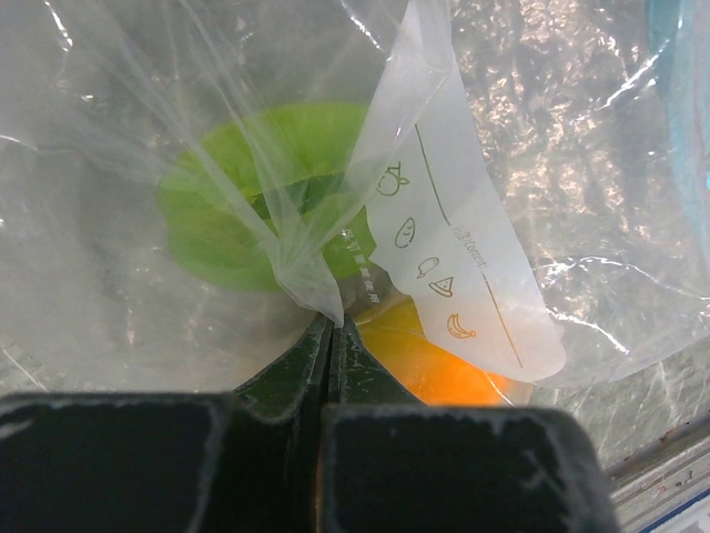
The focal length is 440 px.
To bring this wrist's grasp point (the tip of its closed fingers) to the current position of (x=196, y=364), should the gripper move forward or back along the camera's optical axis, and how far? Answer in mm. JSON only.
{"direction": "forward", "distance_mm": 27}

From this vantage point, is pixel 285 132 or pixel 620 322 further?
pixel 620 322

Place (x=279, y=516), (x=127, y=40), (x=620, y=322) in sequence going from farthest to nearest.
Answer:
(x=620, y=322), (x=127, y=40), (x=279, y=516)

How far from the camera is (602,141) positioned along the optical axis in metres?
0.208

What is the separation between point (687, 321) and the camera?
0.270 meters

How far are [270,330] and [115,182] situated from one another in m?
0.080

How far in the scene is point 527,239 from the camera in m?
0.212

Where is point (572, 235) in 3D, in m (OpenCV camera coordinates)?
(0.112, -0.017, 0.221)

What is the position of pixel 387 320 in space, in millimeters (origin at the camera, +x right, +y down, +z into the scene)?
(13, 20, 172)

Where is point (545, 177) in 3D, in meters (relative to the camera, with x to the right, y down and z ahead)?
(0.090, -0.044, 0.204)

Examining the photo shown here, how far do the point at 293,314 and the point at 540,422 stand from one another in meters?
0.156

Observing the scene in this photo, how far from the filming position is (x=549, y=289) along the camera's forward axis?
0.230m

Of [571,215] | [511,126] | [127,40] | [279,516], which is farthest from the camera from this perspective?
[571,215]

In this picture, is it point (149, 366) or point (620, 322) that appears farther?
point (620, 322)

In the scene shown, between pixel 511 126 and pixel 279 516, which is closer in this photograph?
pixel 279 516

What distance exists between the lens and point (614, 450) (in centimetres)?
29.5

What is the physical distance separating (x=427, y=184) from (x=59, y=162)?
0.122m

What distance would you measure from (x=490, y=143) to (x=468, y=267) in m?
0.072

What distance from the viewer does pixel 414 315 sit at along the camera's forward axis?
167 millimetres

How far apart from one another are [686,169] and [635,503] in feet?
0.831

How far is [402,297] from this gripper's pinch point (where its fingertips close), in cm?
3.1

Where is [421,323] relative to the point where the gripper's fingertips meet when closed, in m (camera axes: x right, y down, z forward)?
(0.023, 0.000, 0.005)

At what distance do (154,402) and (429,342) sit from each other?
0.127m

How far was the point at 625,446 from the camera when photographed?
0.298 m

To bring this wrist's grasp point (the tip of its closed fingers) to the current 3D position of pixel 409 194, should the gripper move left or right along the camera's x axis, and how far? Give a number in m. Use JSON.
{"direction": "right", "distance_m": 0.019}

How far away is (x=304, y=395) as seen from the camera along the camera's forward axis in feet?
0.254

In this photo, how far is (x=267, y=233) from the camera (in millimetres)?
167
